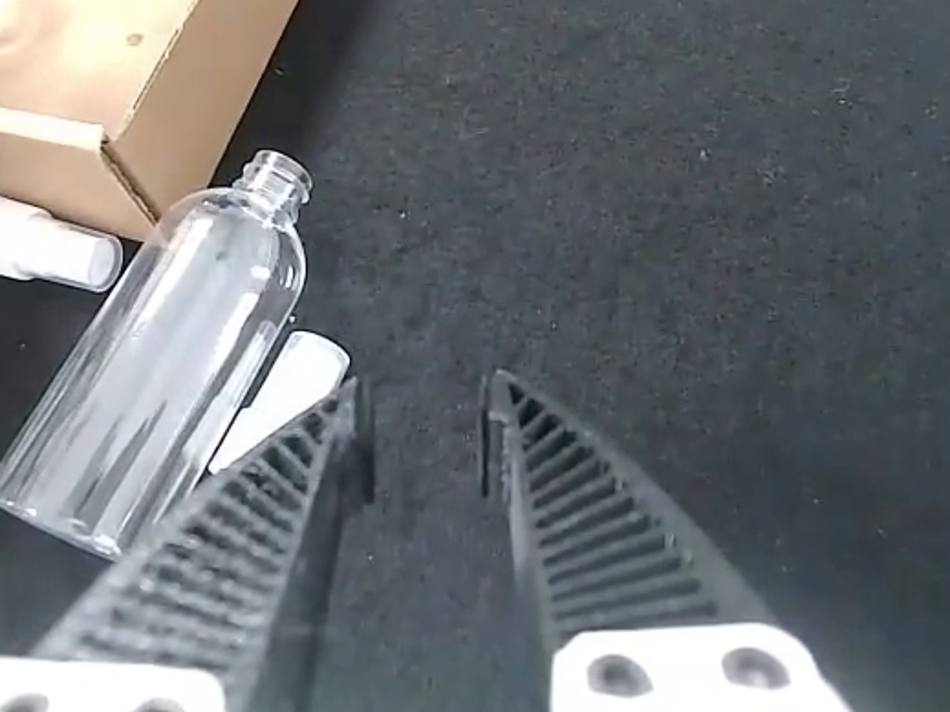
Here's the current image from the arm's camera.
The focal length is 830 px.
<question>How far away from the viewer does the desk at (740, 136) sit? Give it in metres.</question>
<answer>0.23 metres</answer>
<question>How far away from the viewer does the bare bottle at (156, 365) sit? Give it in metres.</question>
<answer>0.19 metres</answer>
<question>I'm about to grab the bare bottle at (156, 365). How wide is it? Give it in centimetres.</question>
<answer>4 centimetres</answer>
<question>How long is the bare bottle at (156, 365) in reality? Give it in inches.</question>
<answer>4 inches</answer>
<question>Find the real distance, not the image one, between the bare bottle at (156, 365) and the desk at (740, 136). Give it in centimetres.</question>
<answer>17 centimetres</answer>
